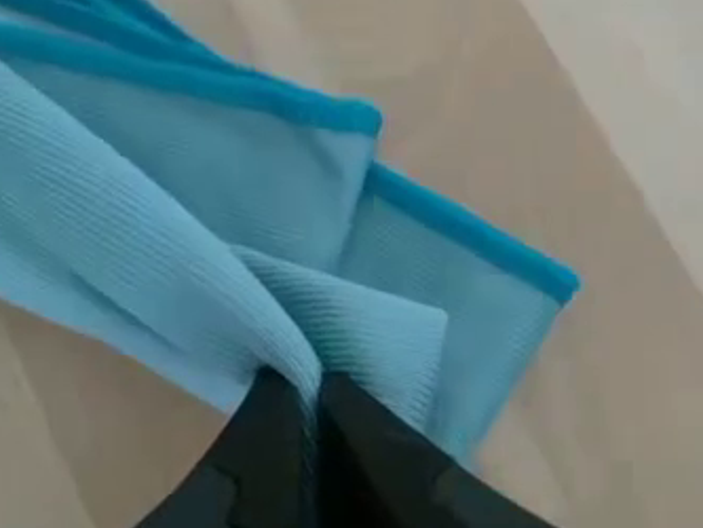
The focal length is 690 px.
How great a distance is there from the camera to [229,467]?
71 millimetres

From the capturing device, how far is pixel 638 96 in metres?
0.166

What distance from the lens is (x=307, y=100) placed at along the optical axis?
0.503ft

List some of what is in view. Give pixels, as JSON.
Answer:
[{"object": "blue towel", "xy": [199, 218]}]

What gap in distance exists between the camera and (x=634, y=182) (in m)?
0.163

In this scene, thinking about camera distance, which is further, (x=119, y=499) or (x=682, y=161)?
(x=682, y=161)

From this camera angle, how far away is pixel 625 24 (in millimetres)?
170

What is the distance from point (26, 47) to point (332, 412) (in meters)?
0.120

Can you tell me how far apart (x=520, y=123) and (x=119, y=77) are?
0.092m

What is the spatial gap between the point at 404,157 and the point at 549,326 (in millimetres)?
49

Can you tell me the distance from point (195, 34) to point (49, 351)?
0.083 metres

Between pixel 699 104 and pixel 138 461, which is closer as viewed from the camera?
pixel 138 461

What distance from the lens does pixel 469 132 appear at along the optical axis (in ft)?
0.532

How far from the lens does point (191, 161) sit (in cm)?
14.9

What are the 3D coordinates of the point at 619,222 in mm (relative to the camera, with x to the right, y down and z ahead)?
(57, -9, 161)

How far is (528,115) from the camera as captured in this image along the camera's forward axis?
16.4cm

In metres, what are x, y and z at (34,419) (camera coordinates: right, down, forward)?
(-0.071, 0.035, 0.142)
